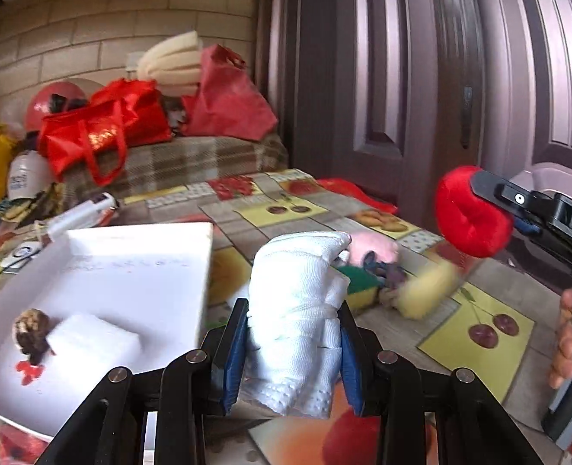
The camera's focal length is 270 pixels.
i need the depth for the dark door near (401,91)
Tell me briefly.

Depth: 0.687 m.

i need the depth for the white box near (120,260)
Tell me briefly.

Depth: 0.320 m.

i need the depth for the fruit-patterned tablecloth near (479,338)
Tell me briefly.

Depth: 0.201 m.

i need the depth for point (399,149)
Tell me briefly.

Depth: 0.755 m.

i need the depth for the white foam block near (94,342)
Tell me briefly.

Depth: 0.162 m.

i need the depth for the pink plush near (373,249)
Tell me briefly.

Depth: 0.300 m.

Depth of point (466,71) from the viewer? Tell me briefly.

That's 0.405 m.

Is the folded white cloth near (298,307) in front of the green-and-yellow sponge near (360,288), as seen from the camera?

yes

